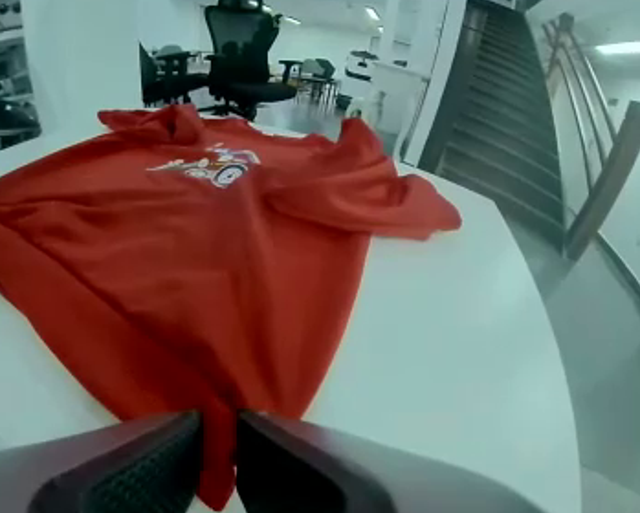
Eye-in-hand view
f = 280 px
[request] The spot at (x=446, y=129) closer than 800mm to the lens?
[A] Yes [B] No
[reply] B
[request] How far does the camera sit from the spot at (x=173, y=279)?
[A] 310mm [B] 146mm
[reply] B
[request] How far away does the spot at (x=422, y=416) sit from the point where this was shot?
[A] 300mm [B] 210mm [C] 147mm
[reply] C
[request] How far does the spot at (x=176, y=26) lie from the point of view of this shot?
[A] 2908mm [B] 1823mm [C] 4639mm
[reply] C
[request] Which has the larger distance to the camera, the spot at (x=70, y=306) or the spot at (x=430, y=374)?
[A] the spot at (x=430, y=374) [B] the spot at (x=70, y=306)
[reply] A
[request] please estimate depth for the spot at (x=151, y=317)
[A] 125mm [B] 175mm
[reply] A
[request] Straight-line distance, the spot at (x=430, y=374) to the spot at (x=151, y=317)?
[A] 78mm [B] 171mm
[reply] B
